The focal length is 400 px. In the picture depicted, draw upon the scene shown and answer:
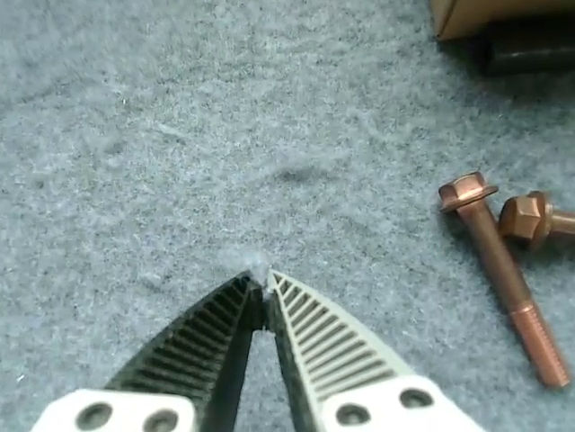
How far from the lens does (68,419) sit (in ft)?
0.228

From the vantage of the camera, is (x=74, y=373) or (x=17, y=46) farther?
(x=17, y=46)

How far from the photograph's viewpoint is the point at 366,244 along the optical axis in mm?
153

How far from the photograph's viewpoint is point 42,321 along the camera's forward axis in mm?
169

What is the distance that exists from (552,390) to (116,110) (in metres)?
0.200

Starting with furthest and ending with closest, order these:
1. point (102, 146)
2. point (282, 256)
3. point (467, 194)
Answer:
point (102, 146)
point (282, 256)
point (467, 194)

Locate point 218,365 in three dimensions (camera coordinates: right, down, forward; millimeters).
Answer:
(-15, 33, 89)

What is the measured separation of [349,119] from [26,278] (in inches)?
5.97

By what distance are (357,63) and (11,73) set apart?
0.533ft

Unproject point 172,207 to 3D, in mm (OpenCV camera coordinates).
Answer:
(-48, -4, 168)

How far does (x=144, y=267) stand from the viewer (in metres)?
0.165

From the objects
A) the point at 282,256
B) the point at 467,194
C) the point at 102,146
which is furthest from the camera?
the point at 102,146

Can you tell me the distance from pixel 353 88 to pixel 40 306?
0.158 meters

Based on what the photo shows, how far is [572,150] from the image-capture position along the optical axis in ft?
0.482

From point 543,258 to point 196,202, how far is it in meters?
0.131

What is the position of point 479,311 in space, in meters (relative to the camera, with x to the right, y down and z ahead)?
(0.068, 0.034, 0.143)

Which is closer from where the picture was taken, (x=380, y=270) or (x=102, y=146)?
(x=380, y=270)

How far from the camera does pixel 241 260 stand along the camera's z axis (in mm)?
160

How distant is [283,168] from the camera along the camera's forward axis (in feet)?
0.534

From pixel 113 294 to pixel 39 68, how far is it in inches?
4.47

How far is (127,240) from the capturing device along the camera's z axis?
0.169 m

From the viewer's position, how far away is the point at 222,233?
163 millimetres
